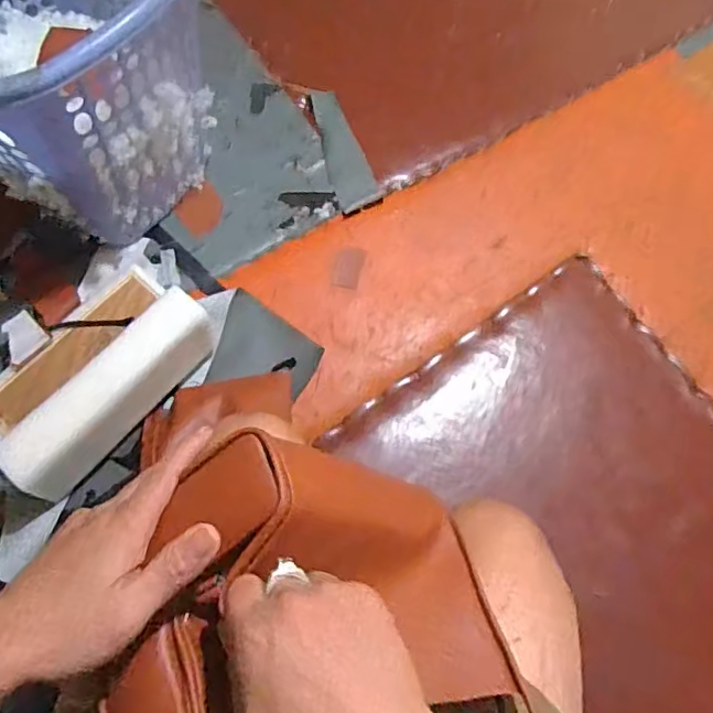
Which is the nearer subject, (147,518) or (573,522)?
(147,518)

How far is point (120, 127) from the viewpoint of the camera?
693mm

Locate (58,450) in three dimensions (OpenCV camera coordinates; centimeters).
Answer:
(-34.3, 9.9, 71.9)

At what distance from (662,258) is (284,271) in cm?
59.5

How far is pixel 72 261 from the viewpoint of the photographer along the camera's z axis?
0.954 m

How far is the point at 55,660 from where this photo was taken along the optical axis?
353mm

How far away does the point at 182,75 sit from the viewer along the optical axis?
0.739m

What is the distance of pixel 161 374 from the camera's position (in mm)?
780

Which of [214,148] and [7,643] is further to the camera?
[214,148]

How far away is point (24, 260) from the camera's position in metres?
0.892

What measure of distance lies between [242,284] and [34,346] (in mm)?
300

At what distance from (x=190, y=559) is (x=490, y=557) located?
1.050 feet

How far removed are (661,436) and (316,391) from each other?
0.459 m

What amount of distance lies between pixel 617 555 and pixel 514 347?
28.2 cm

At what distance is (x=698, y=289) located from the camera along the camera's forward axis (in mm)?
967

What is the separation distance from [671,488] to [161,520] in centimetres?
68.6

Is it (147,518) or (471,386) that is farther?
(471,386)

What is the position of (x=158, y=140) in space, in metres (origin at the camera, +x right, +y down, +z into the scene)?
(-0.270, -0.296, 0.780)

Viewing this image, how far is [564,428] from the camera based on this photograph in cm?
88.9

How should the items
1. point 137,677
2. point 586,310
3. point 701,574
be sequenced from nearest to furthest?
point 137,677 → point 701,574 → point 586,310

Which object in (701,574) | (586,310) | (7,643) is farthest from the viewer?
(586,310)

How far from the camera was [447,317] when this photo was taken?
937mm

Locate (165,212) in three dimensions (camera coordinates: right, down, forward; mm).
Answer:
(-301, -232, 925)
